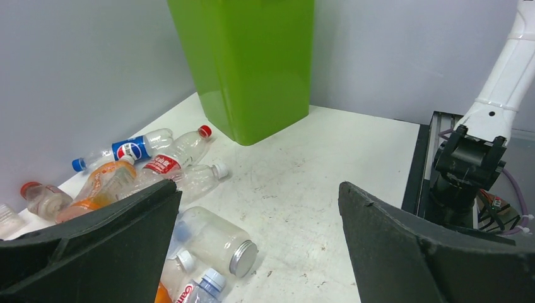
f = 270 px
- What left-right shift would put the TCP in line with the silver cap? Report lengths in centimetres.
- 2.7 cm left
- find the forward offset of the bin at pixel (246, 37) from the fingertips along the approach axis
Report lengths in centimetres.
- 41.7 cm
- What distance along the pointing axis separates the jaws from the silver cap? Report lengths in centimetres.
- 5.2 cm
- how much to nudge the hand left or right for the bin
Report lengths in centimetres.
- 3.7 cm left
